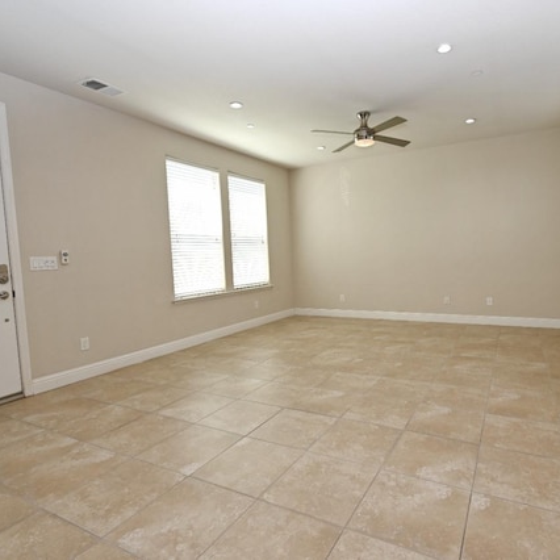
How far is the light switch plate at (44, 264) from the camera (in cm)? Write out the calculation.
Endpoints: (29, 263), (58, 263)
True span ≈ 27.4 cm
Span in pixels = 58 - 29 = 29 px
Focal length ≈ 360 px
Distance = focal length × true span / span in pixels = 360 × 27.4 / 29 = 340.1 cm
